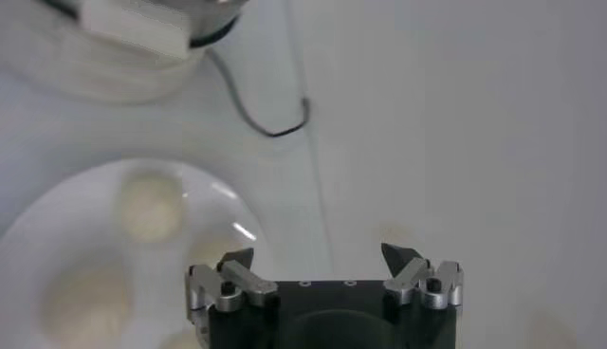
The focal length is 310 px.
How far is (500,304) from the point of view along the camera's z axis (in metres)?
0.397

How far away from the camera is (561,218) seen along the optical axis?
0.353 m

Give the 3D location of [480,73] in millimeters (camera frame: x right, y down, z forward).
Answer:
(235, -144, 417)

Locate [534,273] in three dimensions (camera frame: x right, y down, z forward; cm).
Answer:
(27.5, 11.2, 37.1)

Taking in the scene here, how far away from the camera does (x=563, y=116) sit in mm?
353

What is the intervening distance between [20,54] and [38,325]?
298 millimetres

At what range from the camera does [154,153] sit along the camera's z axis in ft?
1.414

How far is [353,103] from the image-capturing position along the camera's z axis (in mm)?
574

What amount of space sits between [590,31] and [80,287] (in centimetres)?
61.6

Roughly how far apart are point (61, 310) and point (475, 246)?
49.2 centimetres

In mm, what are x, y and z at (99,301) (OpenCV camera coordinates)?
(-227, 132, 339)

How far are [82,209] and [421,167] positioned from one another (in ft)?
1.473

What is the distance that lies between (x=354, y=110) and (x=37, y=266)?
1.619 ft

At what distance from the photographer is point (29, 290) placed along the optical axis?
0.304 meters

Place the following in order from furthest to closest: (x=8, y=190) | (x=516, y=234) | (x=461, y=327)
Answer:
(x=461, y=327) → (x=516, y=234) → (x=8, y=190)

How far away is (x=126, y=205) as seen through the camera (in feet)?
1.259

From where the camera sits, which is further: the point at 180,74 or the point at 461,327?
the point at 180,74

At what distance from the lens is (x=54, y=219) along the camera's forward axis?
0.328m

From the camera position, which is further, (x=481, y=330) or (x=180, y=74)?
(x=180, y=74)

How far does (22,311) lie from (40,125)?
0.199 metres

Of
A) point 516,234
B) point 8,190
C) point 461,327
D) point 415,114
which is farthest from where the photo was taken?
point 415,114

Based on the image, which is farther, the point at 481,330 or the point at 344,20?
the point at 344,20

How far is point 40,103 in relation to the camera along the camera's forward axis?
14.17 inches
